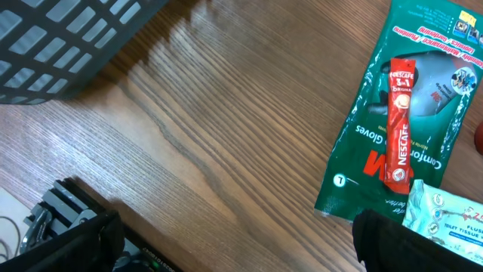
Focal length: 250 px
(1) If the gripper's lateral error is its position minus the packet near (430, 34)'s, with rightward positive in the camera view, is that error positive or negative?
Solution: negative
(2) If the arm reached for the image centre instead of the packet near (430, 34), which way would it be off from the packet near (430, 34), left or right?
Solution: left
